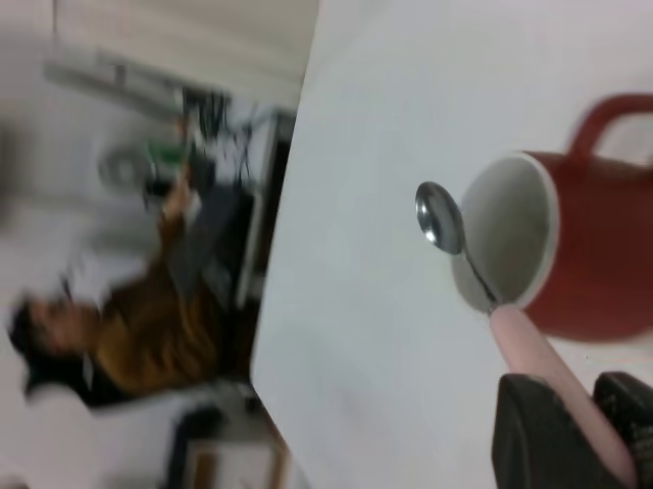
the surface at (61, 254) distance from lens: 2710 mm
the surface at (481, 312) distance from the surface at (604, 422): 170 mm
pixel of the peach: peach not visible
the surface at (197, 305)–the red cup at (571, 246) distance: 1459 mm
